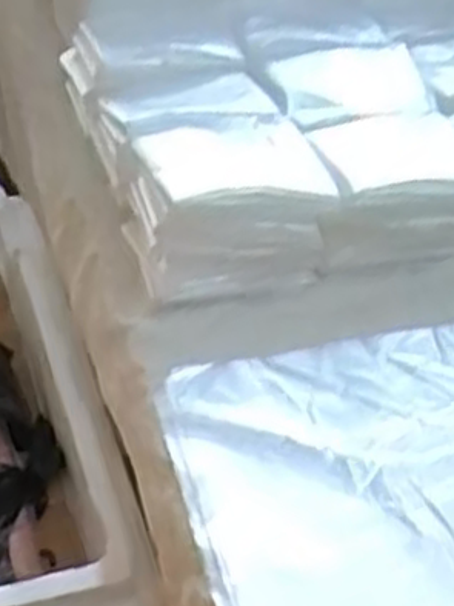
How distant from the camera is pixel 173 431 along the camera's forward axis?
18.21 inches

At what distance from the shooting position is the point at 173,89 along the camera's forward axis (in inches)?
22.80

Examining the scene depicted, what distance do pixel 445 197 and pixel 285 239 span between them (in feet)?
0.265

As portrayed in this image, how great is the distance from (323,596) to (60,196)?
0.303 metres

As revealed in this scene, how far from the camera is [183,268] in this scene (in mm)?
518

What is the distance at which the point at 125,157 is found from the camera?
53.6 cm

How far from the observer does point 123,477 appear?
1.742 ft

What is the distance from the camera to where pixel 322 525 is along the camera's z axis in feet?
1.402

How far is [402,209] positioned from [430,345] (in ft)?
0.230

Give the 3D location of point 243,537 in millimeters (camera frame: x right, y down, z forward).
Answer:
(7, 96, 420)

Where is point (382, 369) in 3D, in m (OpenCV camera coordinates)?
(0.071, 0.032, 0.492)

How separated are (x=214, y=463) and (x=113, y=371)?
89 mm

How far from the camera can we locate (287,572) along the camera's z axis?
409 millimetres

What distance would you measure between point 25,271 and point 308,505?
262mm

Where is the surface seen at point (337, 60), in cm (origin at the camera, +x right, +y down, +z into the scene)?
(5.8, -12.9, 60.1)

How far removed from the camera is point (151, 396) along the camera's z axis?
1.575 ft

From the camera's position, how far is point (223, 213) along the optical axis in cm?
49.8
